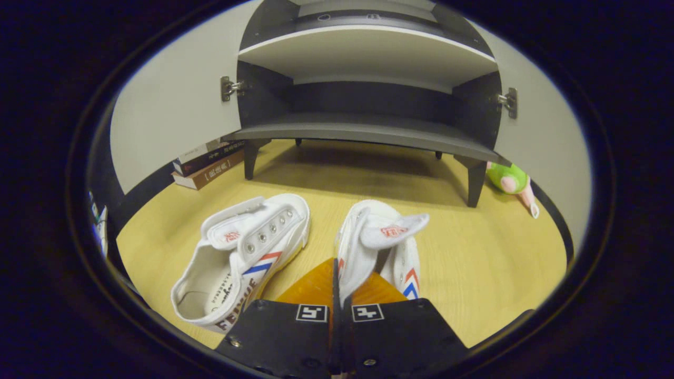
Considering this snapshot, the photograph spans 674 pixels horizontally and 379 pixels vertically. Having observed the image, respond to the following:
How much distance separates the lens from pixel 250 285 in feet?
0.34

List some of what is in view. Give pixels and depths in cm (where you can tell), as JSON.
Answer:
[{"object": "cabinet", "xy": [368, 131], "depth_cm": 20.8}, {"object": "green toy", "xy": [511, 179]}, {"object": "table", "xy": [474, 252], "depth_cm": 17.2}]

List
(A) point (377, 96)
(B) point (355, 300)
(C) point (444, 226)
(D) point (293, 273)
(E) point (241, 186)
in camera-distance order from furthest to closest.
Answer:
(A) point (377, 96), (E) point (241, 186), (C) point (444, 226), (D) point (293, 273), (B) point (355, 300)

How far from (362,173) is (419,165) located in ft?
0.57

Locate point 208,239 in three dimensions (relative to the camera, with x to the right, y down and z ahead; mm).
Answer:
(-114, 45, 109)

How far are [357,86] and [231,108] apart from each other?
338 mm

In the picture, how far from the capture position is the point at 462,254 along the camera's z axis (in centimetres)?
17.5

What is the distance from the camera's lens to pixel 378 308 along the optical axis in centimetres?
6.5

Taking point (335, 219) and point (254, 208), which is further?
point (335, 219)

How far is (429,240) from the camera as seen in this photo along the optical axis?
8.04 inches

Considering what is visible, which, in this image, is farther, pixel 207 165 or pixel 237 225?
pixel 207 165

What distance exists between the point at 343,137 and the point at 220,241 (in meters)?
0.20

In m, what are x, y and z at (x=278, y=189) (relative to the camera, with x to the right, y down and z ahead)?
(-0.116, -0.009, 0.313)

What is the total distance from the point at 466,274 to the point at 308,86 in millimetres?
609

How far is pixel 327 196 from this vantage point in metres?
0.29

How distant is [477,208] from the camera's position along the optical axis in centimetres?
25.3

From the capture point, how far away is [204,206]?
264mm

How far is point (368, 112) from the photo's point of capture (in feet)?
1.35
